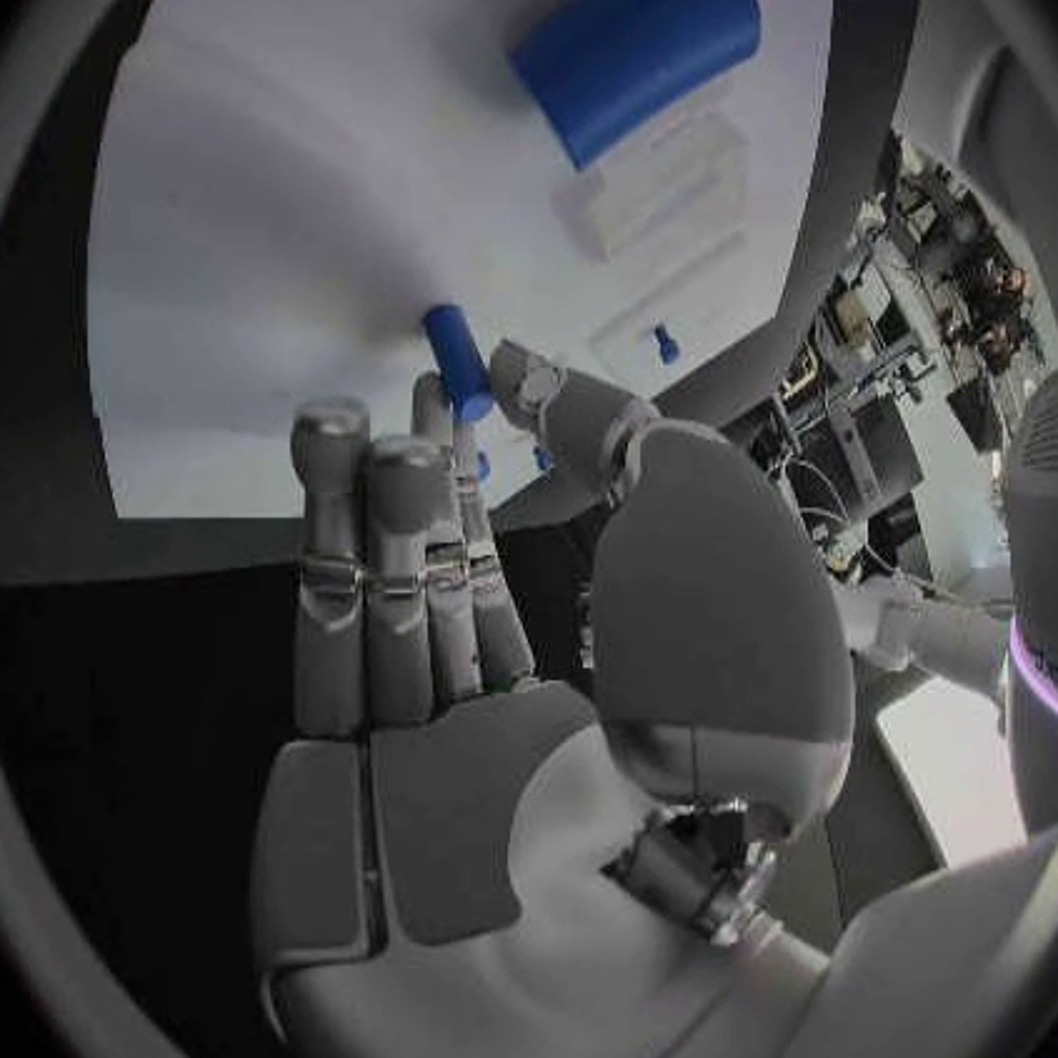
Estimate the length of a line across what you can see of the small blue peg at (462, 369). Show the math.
Real span ≈ 4.3 cm
Opposite edges: (440, 306), (479, 417)
Span in pixels = √((479 − 440)² + (417 − 306)²) = 118 px
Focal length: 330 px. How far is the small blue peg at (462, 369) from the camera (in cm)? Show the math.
Depth = focal length × real span ÷ span in pixels = 330 × 4.3 ÷ 118 = 12.0 cm
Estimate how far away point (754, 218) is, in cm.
14.7
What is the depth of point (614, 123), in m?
0.064
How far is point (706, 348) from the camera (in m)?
0.284
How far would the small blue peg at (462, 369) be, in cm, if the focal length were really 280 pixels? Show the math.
Depth = focal length × real span ÷ span in pixels = 280 × 4.3 ÷ 118 = 10.2 cm
